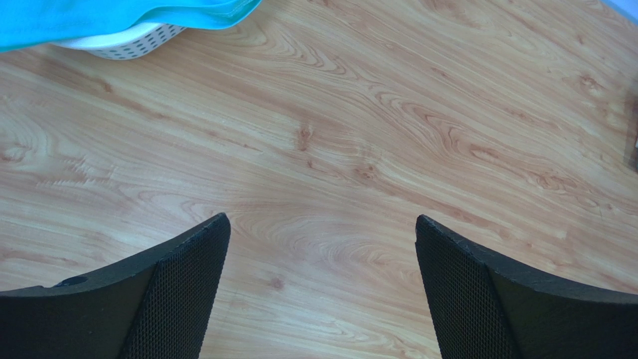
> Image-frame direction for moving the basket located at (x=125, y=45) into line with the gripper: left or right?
right
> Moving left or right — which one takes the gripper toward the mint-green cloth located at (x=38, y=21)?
left
